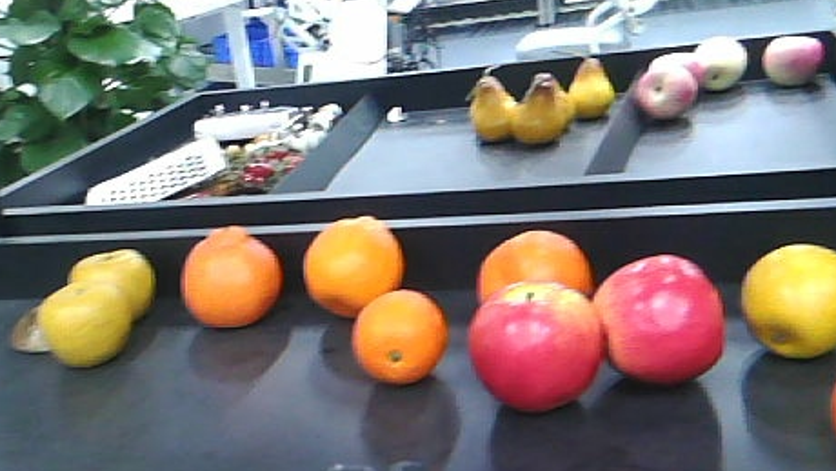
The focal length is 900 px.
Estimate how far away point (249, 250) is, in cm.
86.6
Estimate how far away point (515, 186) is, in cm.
95.3
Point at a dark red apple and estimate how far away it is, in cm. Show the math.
Pixel: (533, 335)
Edges: (469, 347), (602, 347)
Span in the image = 602 - 469 = 133 px
Actual span: about 9.3 cm
Distance = focal length * actual span / span in the image = 900 * 9.3 / 133 = 62.9 cm
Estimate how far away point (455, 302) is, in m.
0.871
